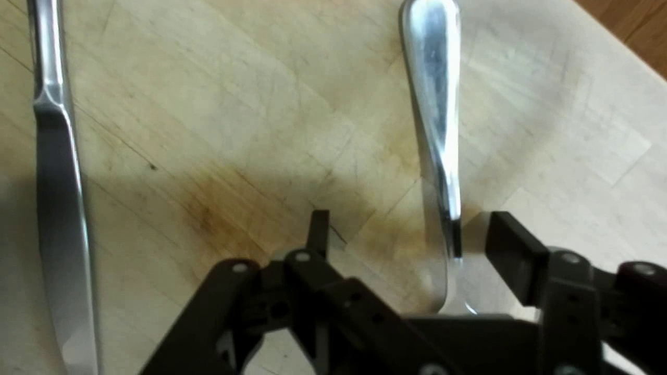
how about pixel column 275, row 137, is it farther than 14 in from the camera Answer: no
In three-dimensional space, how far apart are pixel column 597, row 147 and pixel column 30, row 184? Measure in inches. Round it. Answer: about 10 in
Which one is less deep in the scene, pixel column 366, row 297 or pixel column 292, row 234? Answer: pixel column 366, row 297
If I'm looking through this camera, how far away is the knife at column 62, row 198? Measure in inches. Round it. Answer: about 7 in
